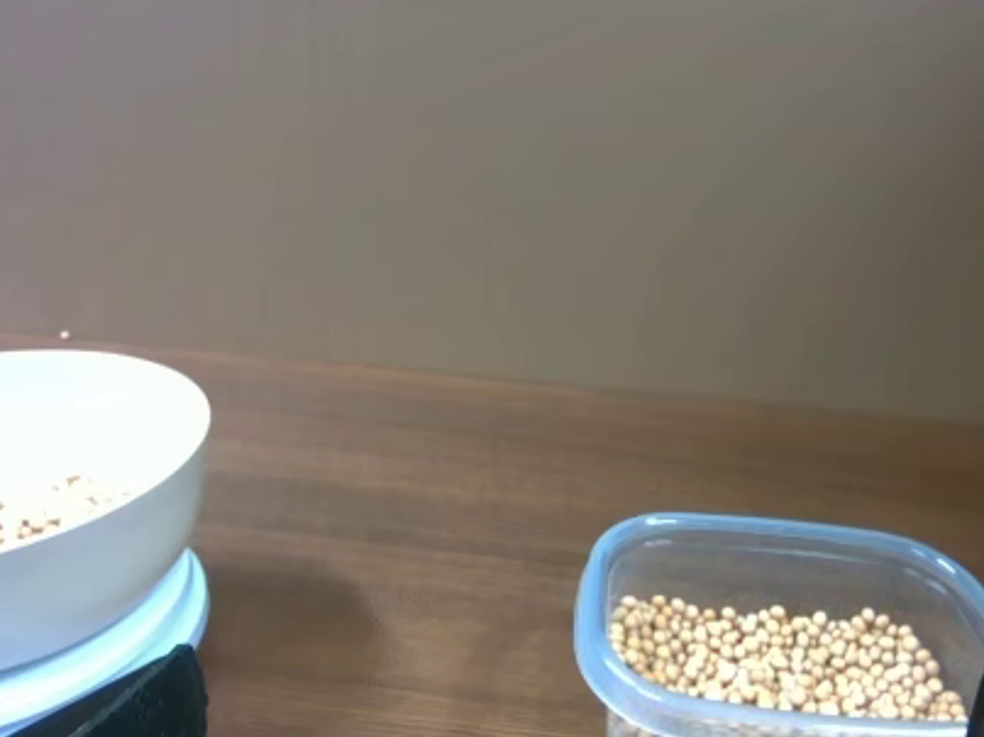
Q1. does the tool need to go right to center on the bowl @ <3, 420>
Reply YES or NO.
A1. NO

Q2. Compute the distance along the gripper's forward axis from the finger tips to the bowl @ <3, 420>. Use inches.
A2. 9.8 inches

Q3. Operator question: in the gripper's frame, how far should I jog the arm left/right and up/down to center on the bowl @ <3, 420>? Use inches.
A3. left by 10.6 inches; down by 3.2 inches

